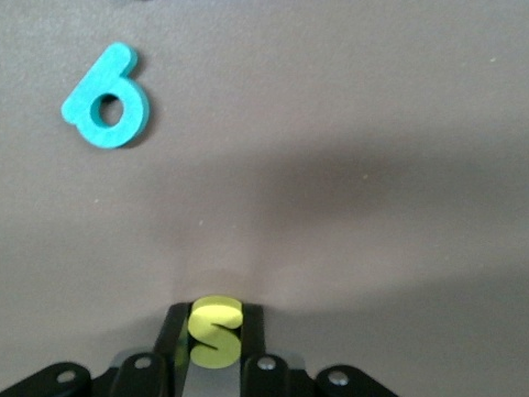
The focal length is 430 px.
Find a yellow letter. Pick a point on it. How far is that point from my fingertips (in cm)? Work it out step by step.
Where the fingertips would meet: pixel (217, 332), depth ≈ 16.4 cm
Yellow letter: pixel (215, 313), depth ≈ 14.9 cm
Forward = object depth - fingertip depth = 14.9 - 16.4 = -1.5 cm
Right of the fingertips ≈ 0.0 cm
Down from the fingertips ≈ -1.2 cm
Straight-line distance = sqrt(forward^2 + right^2 + down^2) = sqrt((-1.5)^2 + 0.0^2 + (-1.2)^2) = 1.9 cm
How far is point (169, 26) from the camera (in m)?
0.142
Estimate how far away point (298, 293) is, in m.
0.155
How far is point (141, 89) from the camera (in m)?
0.146
